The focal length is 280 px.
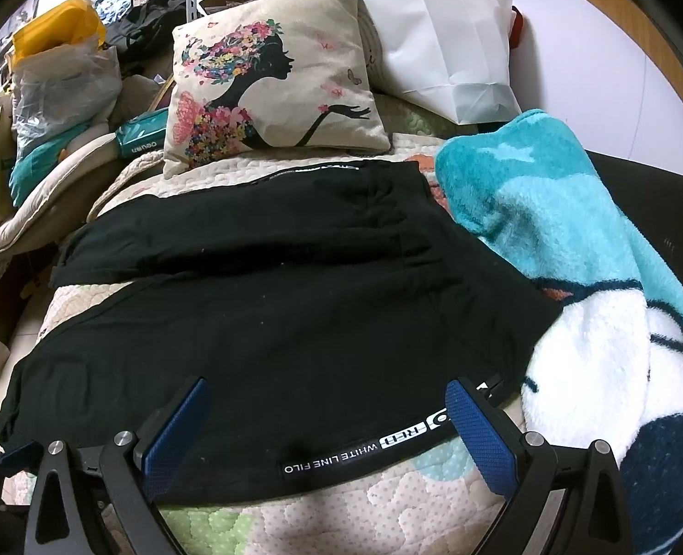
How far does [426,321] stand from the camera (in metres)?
0.20

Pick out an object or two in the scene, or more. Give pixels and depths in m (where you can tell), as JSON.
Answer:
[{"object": "printed cushion", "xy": [268, 83], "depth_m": 0.335}, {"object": "white paper bag", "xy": [448, 43]}]

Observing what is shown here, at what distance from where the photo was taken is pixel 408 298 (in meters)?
0.21

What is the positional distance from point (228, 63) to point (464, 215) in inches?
16.15

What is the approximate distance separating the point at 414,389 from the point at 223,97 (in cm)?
44.5

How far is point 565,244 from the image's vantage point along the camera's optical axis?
151 millimetres

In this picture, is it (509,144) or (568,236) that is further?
(509,144)

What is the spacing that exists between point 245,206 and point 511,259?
26.5 centimetres

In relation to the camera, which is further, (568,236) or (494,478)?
(568,236)

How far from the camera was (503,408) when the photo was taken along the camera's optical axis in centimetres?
15.8

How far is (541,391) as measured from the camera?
13.8cm

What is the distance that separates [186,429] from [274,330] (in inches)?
4.58

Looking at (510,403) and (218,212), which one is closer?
(510,403)

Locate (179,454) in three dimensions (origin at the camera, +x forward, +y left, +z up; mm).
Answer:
(67, 52, -56)

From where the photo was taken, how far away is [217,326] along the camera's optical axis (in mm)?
191

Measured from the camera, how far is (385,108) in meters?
0.49

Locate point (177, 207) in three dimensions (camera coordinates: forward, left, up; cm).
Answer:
(30.1, 20.2, 9.0)

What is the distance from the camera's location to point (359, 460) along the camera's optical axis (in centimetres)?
13.7
